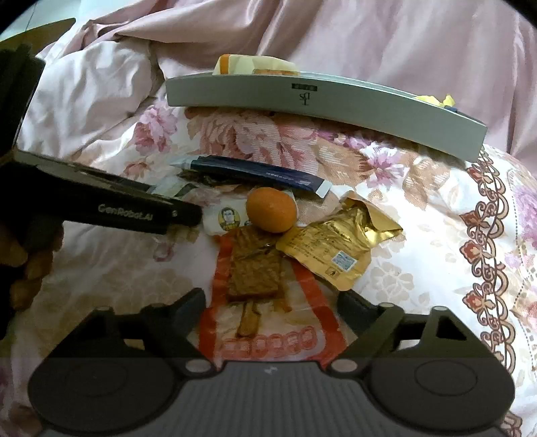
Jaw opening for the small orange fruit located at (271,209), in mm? Close to 38 millimetres.
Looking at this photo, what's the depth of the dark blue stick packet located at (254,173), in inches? Looks like 8.8 inches.
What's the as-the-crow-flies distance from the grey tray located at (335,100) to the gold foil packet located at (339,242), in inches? Looks like 4.7 inches.
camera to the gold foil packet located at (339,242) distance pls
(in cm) Estimated at 17.0 centimetres.
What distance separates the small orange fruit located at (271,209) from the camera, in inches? Estimated at 6.6 inches.
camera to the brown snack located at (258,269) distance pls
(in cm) Roughly 16.2 centimetres.
